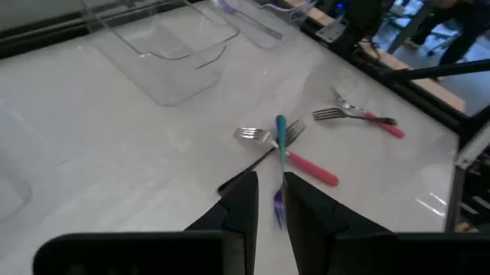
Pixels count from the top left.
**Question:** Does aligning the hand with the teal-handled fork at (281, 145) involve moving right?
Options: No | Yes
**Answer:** Yes

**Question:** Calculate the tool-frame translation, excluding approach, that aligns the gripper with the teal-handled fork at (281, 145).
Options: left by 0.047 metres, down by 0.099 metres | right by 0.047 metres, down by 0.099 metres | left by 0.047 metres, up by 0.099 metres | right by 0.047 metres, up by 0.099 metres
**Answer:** right by 0.047 metres, down by 0.099 metres

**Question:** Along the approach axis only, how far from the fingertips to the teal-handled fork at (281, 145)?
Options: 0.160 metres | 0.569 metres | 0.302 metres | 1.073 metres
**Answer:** 0.302 metres

